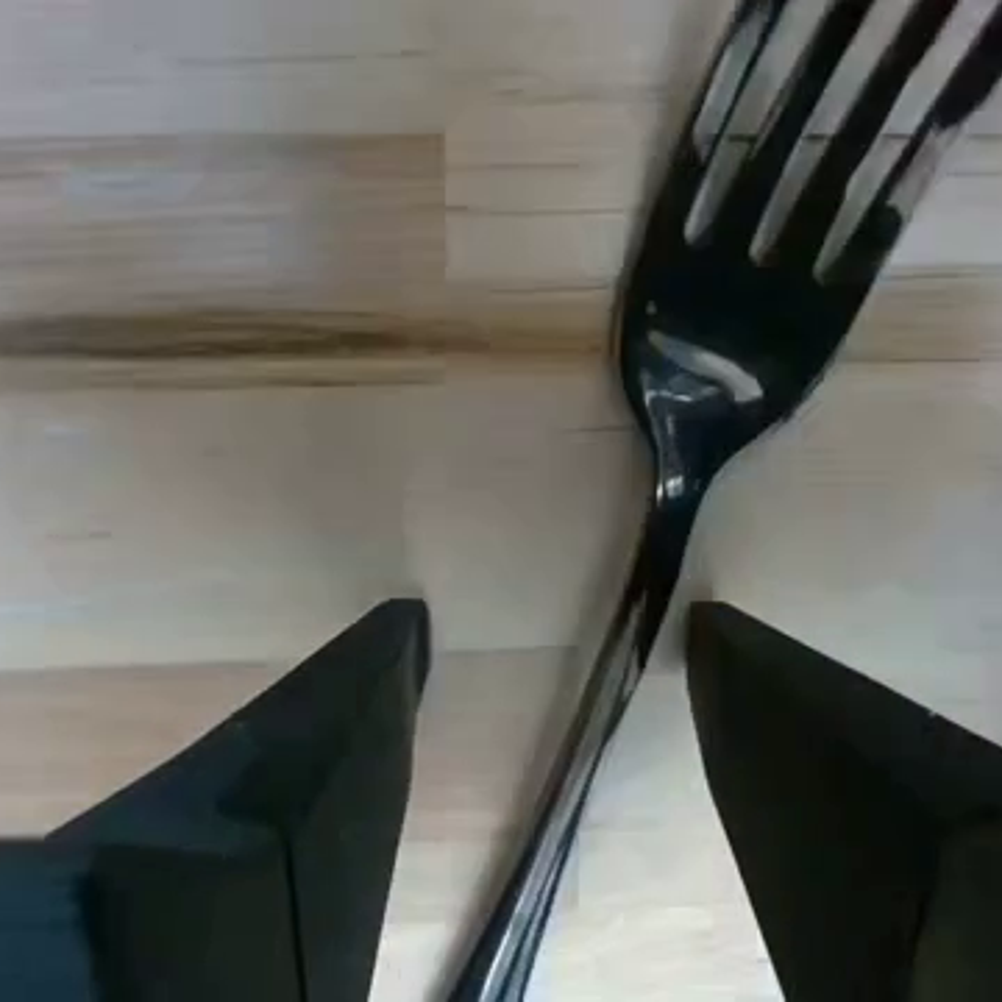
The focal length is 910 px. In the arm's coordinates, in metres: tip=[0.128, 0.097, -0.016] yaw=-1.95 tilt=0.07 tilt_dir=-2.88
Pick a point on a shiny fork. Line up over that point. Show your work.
Shiny fork: pixel (672, 477)
Where the gripper would land: (566, 641)
Gap right in the picture ≈ 0.010 m
Gap up in the picture ≈ 0.022 m
Picture right, in the arm's axes = (cos(yaw), sin(yaw)) = (cos(-1.95), sin(-1.95)) = (-0.370, -0.929)
Picture up, in the arm's axes = (-sin(yaw), cos(yaw)) = (0.929, -0.370)
Move = gap right · picture right + gap up · picture up = 0.010 · (-0.370, -0.929) + 0.022 · (0.929, -0.370) = (0.017, -0.017) m
Target = tip + move = (0.128, 0.097) + (0.017, -0.017) = (0.145, 0.080) m
Distance to move = √(0.017² + (-0.017)²) = 0.024 m
Already lined up (within 0.02 m)? 0.024 ≥ 0.02, so no
